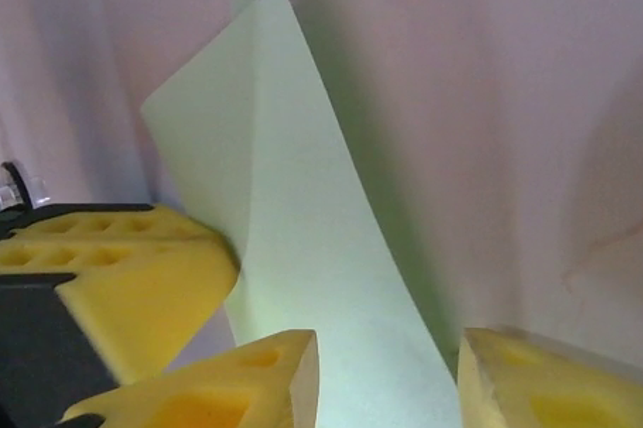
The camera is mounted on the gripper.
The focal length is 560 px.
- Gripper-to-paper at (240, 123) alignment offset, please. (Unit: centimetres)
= 3.6 left / 1.9 up
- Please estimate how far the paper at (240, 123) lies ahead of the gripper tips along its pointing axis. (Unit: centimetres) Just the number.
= 5.5
